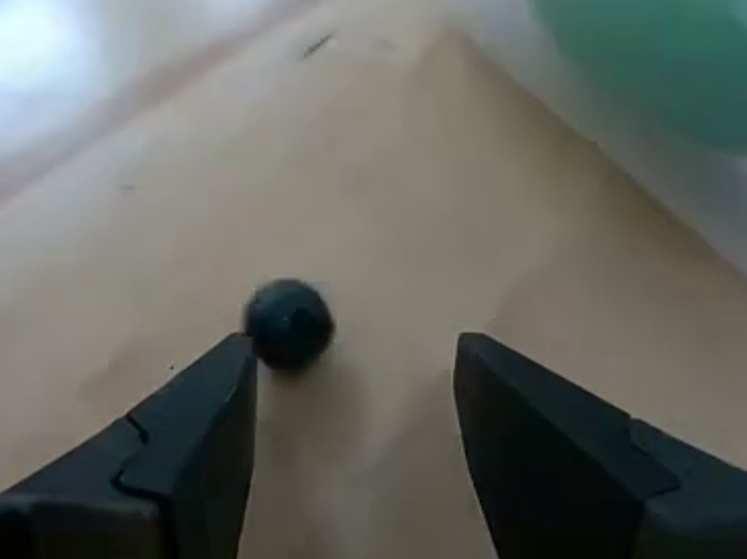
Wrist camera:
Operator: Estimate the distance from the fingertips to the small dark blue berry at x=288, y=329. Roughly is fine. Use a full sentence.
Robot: The small dark blue berry at x=288, y=329 sits 17 mm from the gripper's fingertips.
